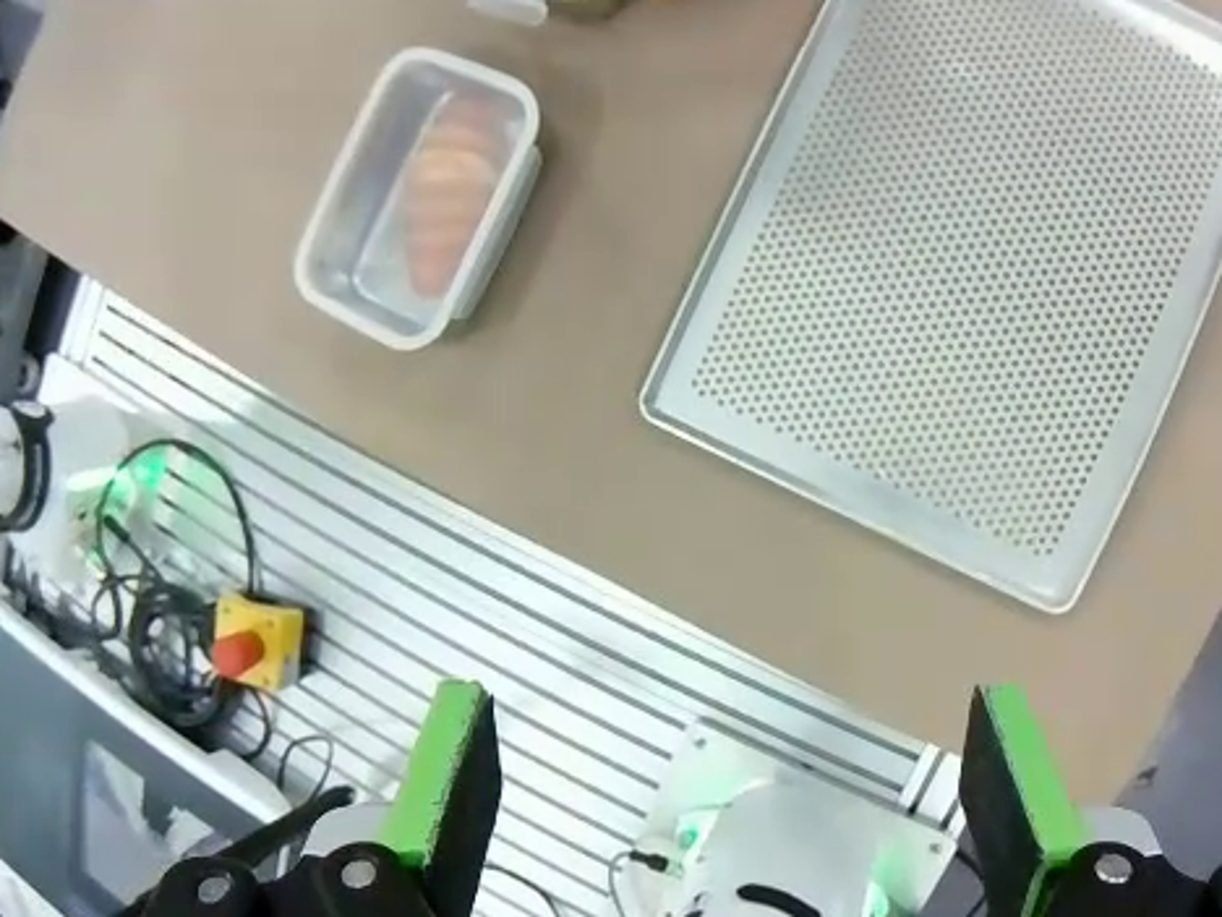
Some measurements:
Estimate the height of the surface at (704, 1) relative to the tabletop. Its height is 0.0cm.
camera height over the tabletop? The camera is at 60.1cm.
